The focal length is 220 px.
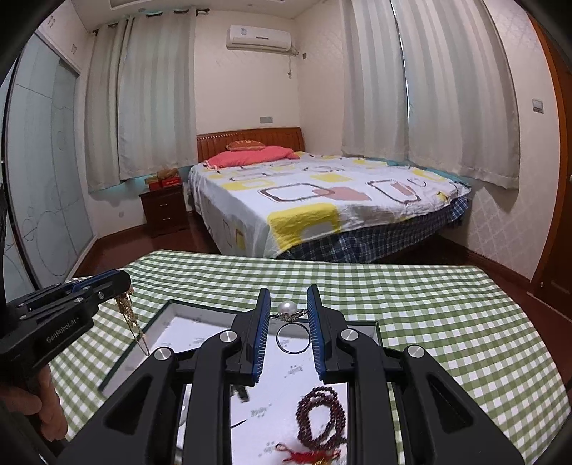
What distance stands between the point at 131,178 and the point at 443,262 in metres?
2.915

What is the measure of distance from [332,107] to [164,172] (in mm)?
1945

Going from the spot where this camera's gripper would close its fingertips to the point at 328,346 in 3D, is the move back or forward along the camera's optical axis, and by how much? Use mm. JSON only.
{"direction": "back", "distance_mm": 59}

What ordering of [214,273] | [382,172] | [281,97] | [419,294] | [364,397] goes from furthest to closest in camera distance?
[281,97] > [382,172] > [214,273] > [419,294] > [364,397]

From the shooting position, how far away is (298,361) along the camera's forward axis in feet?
0.834

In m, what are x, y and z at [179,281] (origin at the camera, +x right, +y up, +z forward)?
(-0.258, -0.098, 0.462)

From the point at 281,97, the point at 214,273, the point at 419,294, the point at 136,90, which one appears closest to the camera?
the point at 419,294

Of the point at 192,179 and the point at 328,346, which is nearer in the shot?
the point at 328,346

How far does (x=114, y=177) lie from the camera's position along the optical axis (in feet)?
5.572

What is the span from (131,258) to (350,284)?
192.3cm

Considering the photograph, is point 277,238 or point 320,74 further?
point 320,74

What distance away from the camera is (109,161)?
1.615 metres

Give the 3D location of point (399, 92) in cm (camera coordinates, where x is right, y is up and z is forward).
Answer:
(86.0, 115.3, 127.6)

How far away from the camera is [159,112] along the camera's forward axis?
1757 millimetres

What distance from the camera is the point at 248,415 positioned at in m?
0.182

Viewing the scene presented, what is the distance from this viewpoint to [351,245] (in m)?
0.658

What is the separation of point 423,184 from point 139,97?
8.814 feet

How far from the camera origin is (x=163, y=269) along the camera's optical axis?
513 mm

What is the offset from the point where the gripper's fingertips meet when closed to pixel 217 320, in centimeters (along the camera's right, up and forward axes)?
(-11.4, -9.1, 18.6)

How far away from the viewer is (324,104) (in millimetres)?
2210

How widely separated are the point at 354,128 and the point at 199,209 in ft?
5.292

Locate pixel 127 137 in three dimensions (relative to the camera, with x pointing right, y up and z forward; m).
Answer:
(-1.690, 1.065, 1.643)

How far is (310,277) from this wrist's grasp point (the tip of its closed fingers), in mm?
332

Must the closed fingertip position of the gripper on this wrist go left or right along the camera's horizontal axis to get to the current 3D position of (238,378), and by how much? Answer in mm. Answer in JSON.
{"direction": "left", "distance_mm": 18}

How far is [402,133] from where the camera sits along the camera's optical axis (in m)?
1.438

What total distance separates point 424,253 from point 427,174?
0.539 m

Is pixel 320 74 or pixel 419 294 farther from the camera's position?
pixel 320 74
